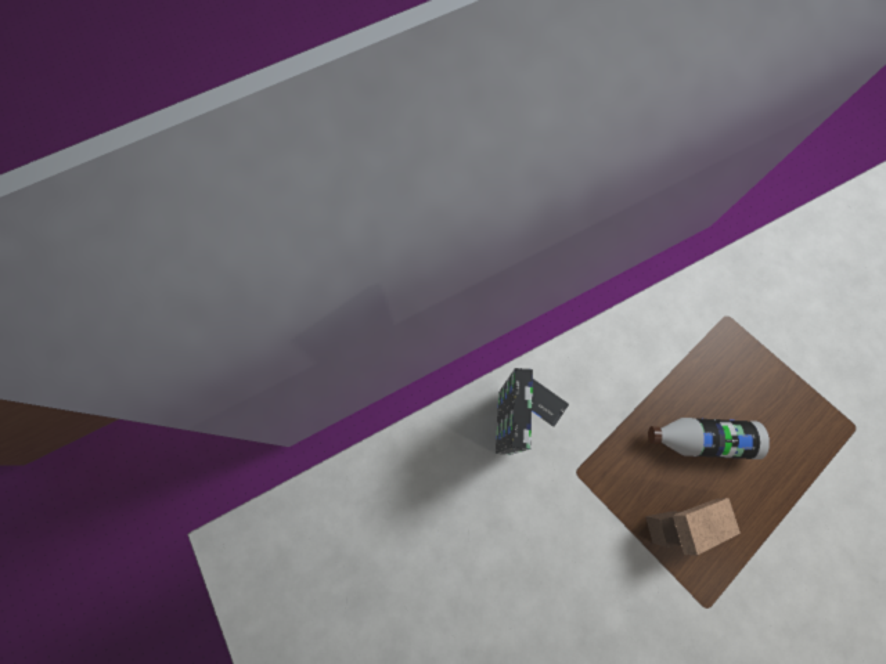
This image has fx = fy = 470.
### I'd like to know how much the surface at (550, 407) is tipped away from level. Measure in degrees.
0

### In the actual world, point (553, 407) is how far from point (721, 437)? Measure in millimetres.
284

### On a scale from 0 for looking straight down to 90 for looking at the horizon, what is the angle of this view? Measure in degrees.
17

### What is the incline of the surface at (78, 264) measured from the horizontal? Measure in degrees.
90

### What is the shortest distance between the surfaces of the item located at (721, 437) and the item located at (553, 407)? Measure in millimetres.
144

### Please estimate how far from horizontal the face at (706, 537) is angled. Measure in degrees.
36

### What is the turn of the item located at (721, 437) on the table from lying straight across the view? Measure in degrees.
3

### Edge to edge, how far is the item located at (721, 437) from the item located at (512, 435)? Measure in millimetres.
244

